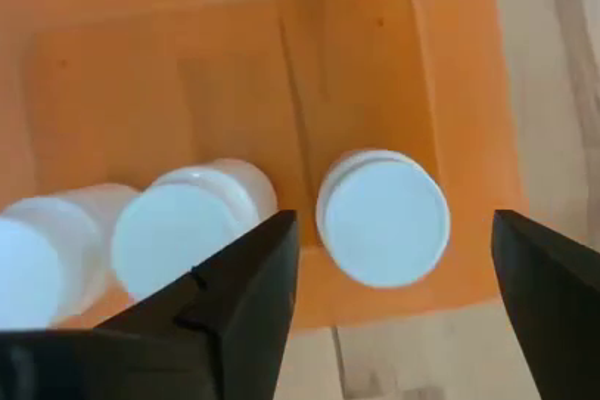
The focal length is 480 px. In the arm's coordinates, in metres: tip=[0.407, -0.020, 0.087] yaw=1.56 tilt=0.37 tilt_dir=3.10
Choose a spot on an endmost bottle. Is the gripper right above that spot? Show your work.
Endmost bottle: pixel (384, 216)
Spot straight below the gripper: (399, 226)
Error right in the picture ≈ -0.005 m
Error up in the picture ≈ 0.003 m
Picture right, in the arm's axes = (cos(yaw), sin(yaw)) = (cos(1.56), sin(1.56)) = (0.011, 1.000)
Picture up, in the arm's axes = (-sin(yaw), cos(yaw)) = (-1.000, 0.011)
Move = error right * picture right + error up * picture up = -0.005 * (0.011, 1.000) + 0.003 * (-1.000, 0.011) = (-0.003, -0.005) m
Goal = tip + move = (0.407, -0.020) + (-0.003, -0.005) = (0.404, -0.025) m
Distance to move = sqrt((-0.003)^2 + (-0.005)^2) = 0.006 m
Lined up (within 0.02 m)? 0.006 < 0.02, so yes
